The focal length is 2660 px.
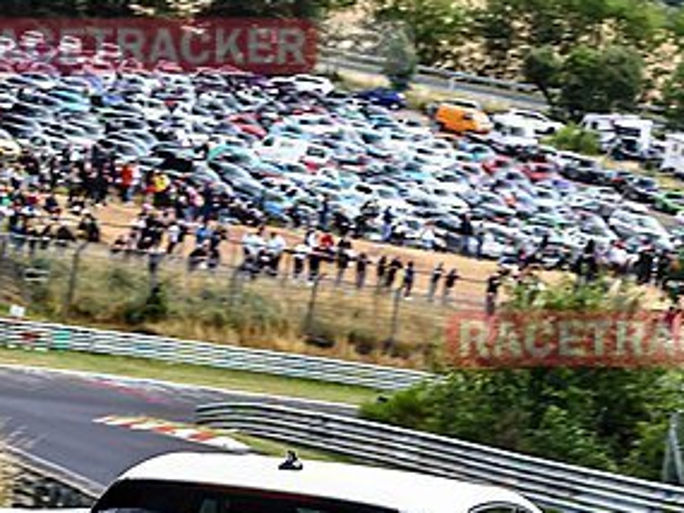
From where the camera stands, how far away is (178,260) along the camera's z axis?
234 feet

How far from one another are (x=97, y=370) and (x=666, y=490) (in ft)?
79.8

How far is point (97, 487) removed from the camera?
112ft

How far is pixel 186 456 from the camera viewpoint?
10.3m

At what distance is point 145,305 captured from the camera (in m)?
70.0

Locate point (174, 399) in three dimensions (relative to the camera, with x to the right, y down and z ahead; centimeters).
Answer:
(-357, 303, 5653)

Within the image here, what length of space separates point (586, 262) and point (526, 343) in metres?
31.2

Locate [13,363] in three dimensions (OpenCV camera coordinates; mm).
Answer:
(-7666, 2481, 61831)

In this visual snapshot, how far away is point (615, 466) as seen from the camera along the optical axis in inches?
1861

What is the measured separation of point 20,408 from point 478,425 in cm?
845

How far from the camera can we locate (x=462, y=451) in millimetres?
45367

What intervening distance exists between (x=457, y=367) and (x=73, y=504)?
24.0 metres

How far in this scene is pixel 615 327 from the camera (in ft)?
157

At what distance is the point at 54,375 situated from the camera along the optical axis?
5904 cm

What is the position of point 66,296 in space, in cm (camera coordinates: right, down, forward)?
(-716, 102, 6893)

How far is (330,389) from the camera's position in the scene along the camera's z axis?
220 ft

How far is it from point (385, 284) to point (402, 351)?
4.01m
